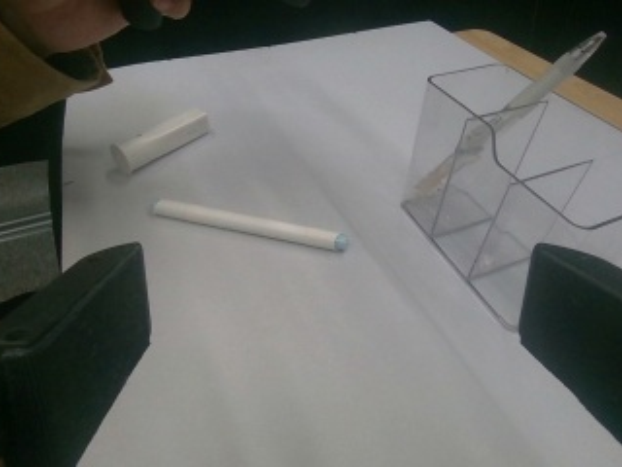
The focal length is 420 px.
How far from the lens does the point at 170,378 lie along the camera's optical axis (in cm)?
22.3

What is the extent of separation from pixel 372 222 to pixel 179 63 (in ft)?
1.097

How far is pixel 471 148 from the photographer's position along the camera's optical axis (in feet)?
0.788

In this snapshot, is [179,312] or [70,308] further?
[179,312]

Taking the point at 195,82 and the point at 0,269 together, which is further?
the point at 0,269

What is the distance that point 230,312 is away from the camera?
10.02 inches

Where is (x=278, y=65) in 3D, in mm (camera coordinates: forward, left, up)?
(502, 39, 201)

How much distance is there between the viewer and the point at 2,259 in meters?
1.105

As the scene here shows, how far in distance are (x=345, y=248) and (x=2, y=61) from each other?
9.64 inches

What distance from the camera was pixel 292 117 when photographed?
418mm

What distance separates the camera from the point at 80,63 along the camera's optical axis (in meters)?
0.296

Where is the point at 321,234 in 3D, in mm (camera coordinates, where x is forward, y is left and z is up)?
(289, -7, -1)

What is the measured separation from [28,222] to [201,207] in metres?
1.187

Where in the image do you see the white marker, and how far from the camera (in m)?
(253,226), 0.295 m

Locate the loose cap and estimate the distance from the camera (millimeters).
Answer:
[158, 139], 352 millimeters

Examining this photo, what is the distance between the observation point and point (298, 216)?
0.317 meters

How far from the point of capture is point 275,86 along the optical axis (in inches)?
18.29

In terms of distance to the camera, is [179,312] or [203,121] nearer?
[179,312]

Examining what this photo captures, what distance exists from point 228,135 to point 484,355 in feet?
0.924
